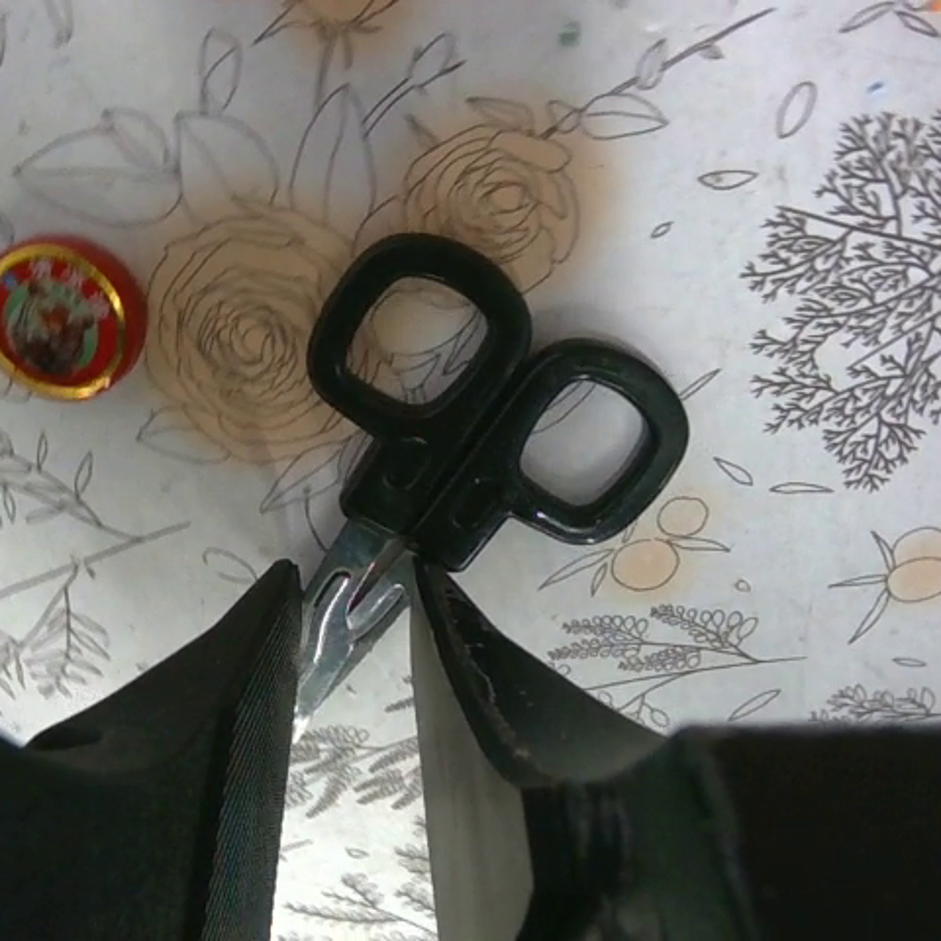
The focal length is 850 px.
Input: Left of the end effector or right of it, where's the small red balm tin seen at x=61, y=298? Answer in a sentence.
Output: It's left for the small red balm tin seen at x=61, y=298.
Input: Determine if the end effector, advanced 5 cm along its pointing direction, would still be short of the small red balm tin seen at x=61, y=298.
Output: No.
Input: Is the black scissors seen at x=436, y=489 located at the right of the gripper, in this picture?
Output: Yes.
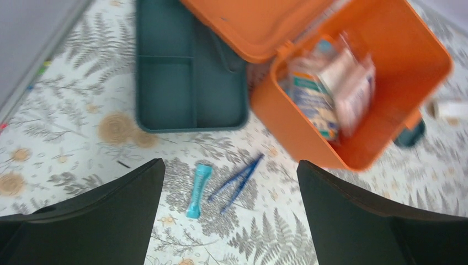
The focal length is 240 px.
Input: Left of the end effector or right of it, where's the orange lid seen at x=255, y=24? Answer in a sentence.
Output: It's right for the orange lid seen at x=255, y=24.
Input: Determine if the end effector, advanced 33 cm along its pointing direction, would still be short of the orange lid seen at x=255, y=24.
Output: No.
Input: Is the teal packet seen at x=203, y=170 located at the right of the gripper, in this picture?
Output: No.
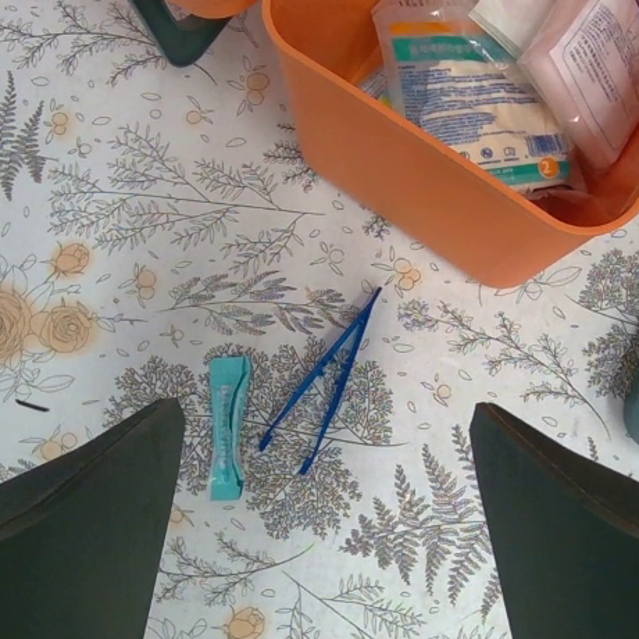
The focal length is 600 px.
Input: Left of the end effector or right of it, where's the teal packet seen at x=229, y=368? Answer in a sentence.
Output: It's left for the teal packet seen at x=229, y=368.
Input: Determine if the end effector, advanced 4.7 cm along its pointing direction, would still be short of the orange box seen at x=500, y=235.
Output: Yes.
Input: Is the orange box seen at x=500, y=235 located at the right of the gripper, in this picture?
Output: Yes.
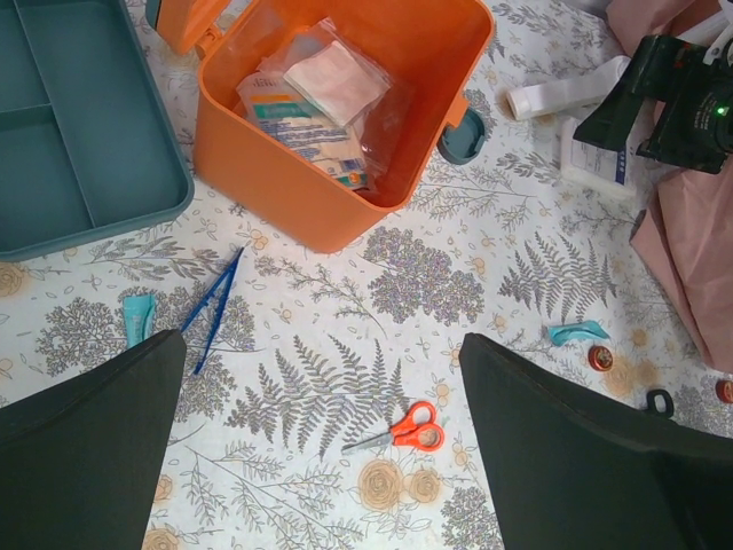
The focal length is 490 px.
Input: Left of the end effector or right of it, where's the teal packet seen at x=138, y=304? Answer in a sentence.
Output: It's left for the teal packet seen at x=138, y=304.
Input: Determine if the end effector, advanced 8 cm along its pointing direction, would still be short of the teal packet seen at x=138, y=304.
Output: Yes.
